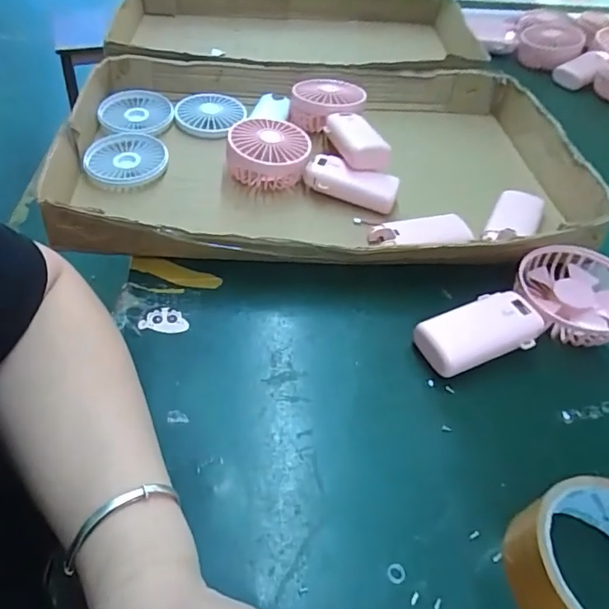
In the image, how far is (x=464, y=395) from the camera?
38.9 centimetres

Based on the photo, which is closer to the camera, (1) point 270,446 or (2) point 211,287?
(1) point 270,446

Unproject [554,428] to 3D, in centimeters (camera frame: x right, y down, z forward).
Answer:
(17.5, 8.7, 38.3)

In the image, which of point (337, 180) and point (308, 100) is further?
point (308, 100)

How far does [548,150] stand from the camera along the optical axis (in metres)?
0.603

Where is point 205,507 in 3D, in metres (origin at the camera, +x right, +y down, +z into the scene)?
(-0.063, 0.125, 0.312)

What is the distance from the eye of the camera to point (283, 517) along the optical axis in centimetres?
31.8

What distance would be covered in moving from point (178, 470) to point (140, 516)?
0.074 metres

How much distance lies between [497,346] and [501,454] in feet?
0.257

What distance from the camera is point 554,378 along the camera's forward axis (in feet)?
1.332

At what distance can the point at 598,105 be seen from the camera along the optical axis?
75.1 cm

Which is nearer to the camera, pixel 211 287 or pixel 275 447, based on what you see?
pixel 275 447

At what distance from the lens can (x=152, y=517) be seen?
0.252m

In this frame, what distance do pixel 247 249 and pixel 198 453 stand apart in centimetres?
17.1

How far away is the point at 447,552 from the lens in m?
0.320

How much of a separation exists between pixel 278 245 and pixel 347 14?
0.614m

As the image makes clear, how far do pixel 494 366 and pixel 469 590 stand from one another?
15.9 centimetres

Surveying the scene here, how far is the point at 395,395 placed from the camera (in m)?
0.382

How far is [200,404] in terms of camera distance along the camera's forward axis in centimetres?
35.7

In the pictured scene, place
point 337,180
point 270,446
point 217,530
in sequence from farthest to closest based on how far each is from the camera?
point 337,180 → point 270,446 → point 217,530

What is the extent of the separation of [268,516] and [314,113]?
420 mm

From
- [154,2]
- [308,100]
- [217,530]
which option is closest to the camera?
[217,530]

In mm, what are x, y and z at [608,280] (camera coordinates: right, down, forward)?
(255, -23, 450)
